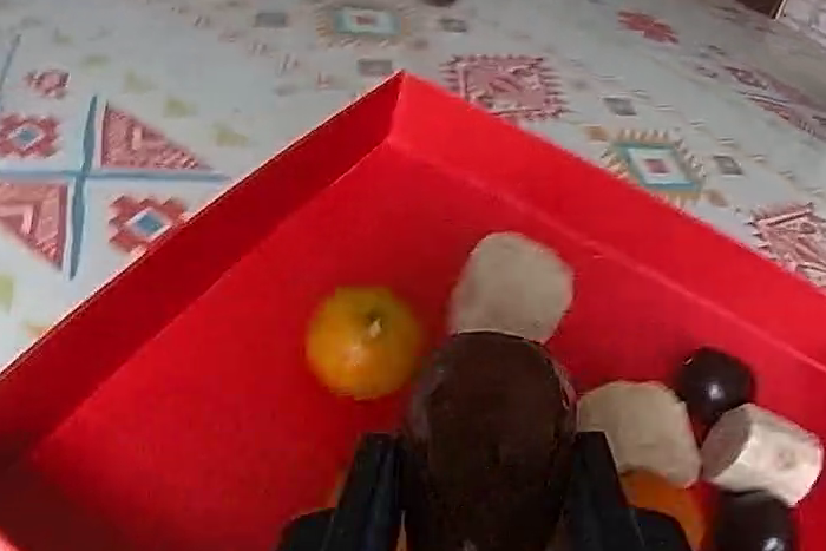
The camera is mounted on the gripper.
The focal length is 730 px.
Is the orange at (x=365, y=340) narrow enough for the robot's fingers, which open to 2cm? Reply YES or NO.
NO
From the camera's view, to reach the red tray at (x=142, y=457), which way must the orange at (x=365, y=340) travel horizontally?
left
Does the red tray at (x=142, y=457) need to move down or up in the image so that it reaches the orange at (x=365, y=340)?
up
